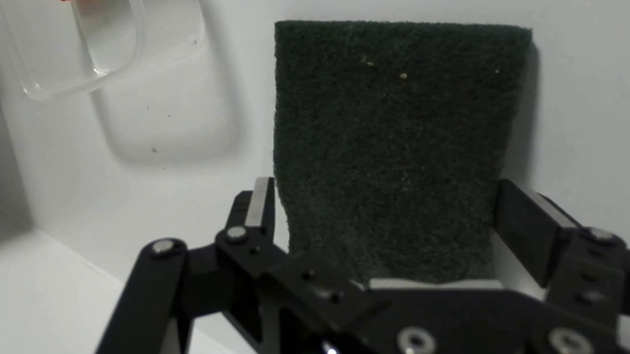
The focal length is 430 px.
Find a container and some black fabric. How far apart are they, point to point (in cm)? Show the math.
Container: pixel (105, 36), depth ≈ 33.2 cm
Black fabric: pixel (399, 91), depth ≈ 19.1 cm
Offset in the image plane ≈ 20.5 cm
Depth offset = 33.2 − 19.1 = 14.1 cm
Straight-line distance = √(offset in the image plane² + depth offset²) = √(20.5² + 14.1²) = 24.9 cm
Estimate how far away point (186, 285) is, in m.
0.11
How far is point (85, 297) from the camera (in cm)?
42.9
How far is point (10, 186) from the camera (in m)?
0.55
